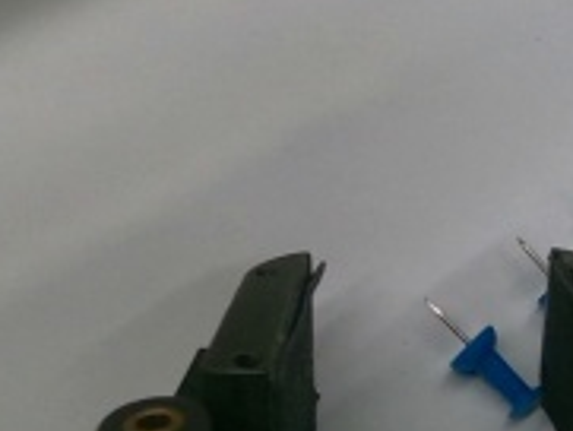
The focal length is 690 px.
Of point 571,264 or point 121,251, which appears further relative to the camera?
point 121,251

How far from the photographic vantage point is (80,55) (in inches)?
5.74

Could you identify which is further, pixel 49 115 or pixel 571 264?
pixel 49 115

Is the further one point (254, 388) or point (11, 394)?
point (11, 394)

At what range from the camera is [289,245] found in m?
0.120

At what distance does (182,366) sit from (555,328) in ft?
0.192

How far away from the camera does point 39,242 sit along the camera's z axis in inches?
4.94

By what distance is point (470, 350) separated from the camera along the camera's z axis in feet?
0.347

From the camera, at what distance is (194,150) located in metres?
0.132

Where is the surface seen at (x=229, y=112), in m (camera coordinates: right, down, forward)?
(-0.011, -0.019, 0.136)

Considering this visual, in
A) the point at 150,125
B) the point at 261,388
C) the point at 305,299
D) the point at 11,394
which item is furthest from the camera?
the point at 150,125

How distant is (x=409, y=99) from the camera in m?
0.133

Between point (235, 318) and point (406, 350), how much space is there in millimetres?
39

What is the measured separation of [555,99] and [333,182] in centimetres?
4.6

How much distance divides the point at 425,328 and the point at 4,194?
0.079 meters

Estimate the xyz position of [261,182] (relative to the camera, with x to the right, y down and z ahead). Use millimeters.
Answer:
(-4, -6, 127)

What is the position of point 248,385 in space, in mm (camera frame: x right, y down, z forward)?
(-4, 17, 69)

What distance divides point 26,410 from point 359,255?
0.193 feet

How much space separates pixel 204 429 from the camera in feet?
0.214

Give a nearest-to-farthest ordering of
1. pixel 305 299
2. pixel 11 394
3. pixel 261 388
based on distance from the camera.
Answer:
pixel 261 388 → pixel 305 299 → pixel 11 394

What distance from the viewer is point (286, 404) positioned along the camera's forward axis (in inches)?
2.87

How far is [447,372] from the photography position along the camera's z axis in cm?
10.6

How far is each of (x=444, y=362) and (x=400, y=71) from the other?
6.0 cm
